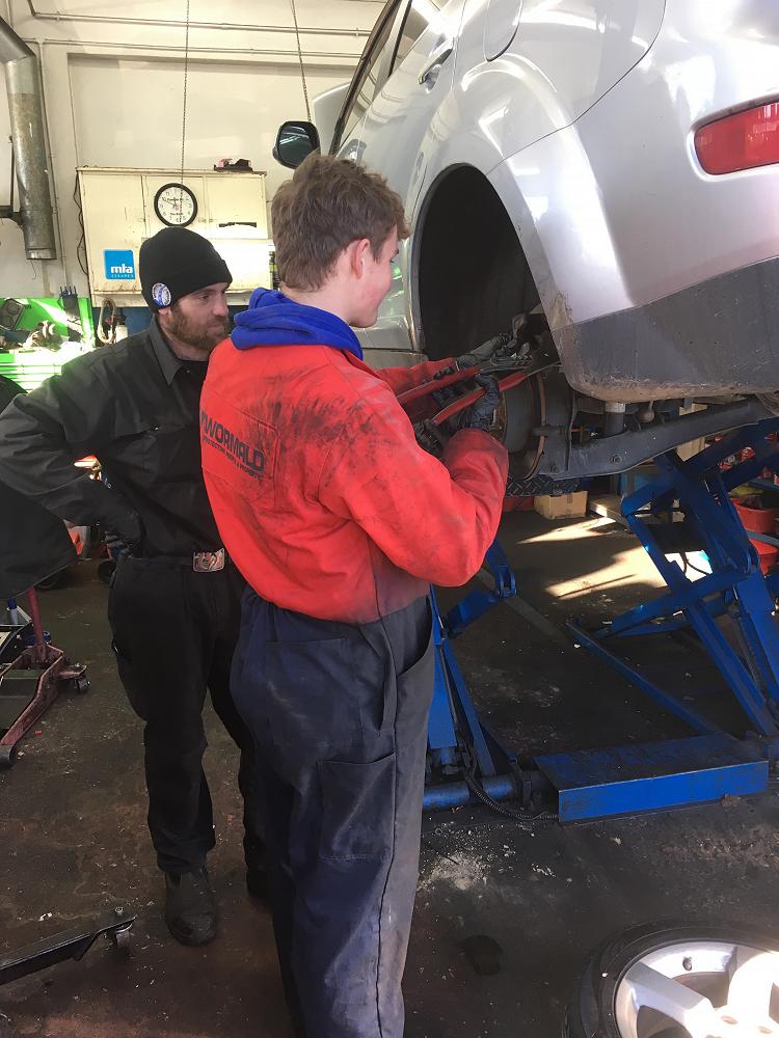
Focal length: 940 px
Looking through the camera, the black work trousers at (173, 697) is about 8.0 ft away.
Looking through the camera, the work boot at (190, 906) is about 8.2 ft away.
Looking through the camera, the blue hoodie hood is about 5.6 ft away.
Looking through the camera, the black beanie hat is about 7.7 ft away.
Looking through the camera, the surface at (148, 538) is about 7.9 ft away.
Looking through the camera, the surface at (318, 202) is about 5.7 ft away.
The estimated depth of the surface at (9, 580) from the camera is 9.5 ft.
The camera is separated from the surface at (762, 120) by 5.1 ft.
